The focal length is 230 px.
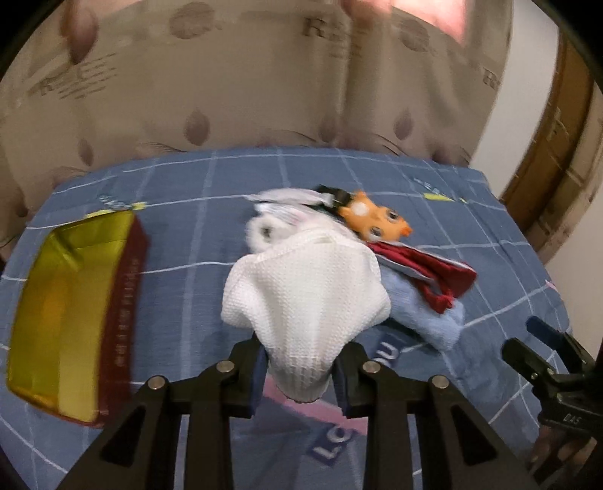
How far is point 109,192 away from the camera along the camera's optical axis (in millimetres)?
303

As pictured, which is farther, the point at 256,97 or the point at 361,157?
the point at 361,157

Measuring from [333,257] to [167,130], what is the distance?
44.6cm

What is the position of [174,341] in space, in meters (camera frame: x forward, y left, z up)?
(0.177, 0.110, -0.072)

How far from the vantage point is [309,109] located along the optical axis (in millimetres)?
374

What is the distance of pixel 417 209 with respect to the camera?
0.345m

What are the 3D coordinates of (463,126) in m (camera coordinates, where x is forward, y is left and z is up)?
(0.404, -0.425, 0.340)

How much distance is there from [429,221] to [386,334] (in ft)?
0.737

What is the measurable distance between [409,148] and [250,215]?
1.446ft

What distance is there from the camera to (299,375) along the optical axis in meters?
0.091

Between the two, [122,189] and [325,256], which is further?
[122,189]

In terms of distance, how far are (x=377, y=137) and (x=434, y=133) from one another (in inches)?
6.52

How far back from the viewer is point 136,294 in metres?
0.197

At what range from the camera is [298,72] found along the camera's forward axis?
31.0 cm

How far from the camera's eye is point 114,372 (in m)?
0.125

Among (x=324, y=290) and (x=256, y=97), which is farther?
(x=256, y=97)

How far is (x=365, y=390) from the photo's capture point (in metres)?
0.069

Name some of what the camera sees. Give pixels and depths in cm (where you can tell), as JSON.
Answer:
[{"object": "white sock", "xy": [307, 290], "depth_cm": 9.3}, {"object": "box", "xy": [72, 313]}]
